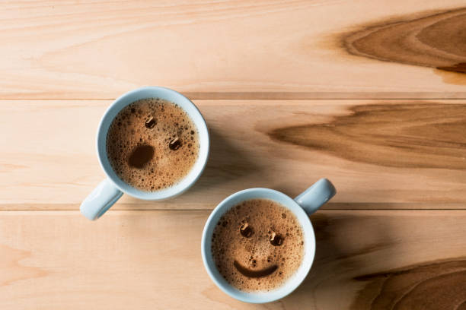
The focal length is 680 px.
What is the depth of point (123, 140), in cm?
52.6
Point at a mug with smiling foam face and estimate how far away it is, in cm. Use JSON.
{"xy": [263, 241], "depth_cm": 53.0}
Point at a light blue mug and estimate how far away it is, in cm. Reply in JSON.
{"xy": [303, 218], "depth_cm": 51.8}
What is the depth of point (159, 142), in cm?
53.0
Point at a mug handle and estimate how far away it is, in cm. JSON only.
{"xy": [100, 200], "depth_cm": 50.7}
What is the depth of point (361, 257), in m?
0.548
